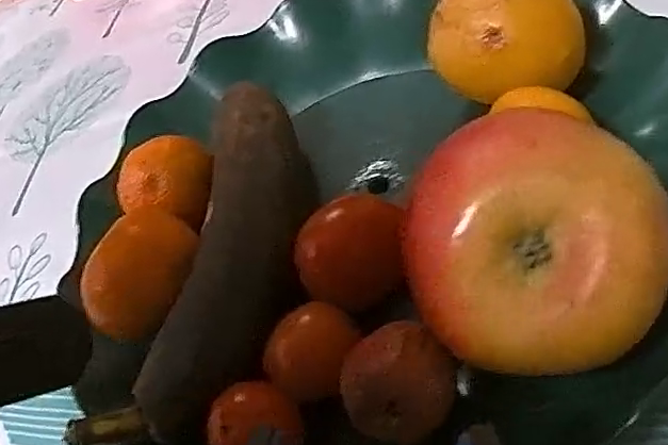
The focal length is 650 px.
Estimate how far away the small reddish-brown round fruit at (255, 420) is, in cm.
18.0
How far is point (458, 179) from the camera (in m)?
0.15
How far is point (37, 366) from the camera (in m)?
0.12
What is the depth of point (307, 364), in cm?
17.4
